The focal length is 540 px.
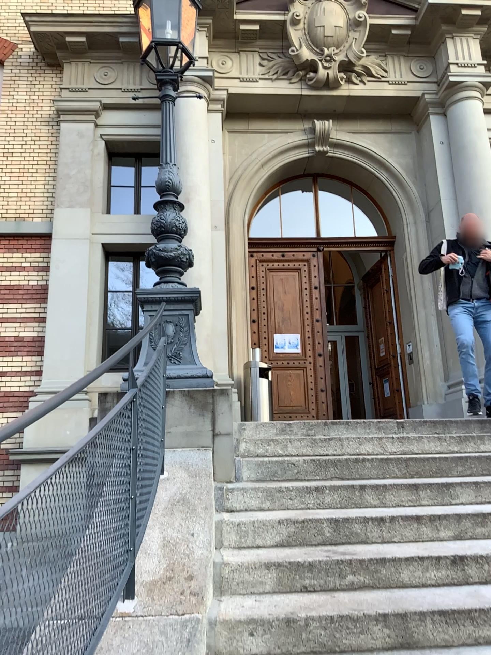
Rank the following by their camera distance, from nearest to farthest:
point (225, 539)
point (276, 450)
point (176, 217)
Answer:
point (225, 539) → point (276, 450) → point (176, 217)

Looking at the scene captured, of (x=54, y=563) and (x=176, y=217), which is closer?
(x=54, y=563)

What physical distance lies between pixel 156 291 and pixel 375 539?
87.2 inches

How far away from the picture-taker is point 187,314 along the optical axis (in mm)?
3945

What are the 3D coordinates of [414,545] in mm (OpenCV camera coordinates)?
(805, 1063, 2572)

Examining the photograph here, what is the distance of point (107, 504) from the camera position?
1.86 metres

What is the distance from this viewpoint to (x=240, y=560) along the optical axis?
8.11 feet

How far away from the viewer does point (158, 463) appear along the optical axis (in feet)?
8.14

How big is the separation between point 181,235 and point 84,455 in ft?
8.90

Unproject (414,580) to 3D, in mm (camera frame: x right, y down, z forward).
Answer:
(745, 1142, 2383)

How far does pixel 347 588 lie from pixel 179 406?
5.27ft

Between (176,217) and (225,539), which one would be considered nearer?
(225,539)

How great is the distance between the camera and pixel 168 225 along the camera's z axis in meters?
4.14

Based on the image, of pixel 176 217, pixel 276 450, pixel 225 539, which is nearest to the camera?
pixel 225 539

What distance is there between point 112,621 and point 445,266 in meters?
3.98

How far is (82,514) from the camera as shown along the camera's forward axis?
1.64m

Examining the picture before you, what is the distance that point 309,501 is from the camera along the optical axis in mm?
3014

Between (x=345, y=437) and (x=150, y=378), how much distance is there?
1.94 meters

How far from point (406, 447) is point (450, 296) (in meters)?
1.65

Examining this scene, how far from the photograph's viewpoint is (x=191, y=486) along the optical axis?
9.80ft

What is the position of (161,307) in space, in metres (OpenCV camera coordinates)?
(-0.60, -0.10, 3.88)

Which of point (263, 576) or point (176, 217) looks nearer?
point (263, 576)

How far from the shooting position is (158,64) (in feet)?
15.1
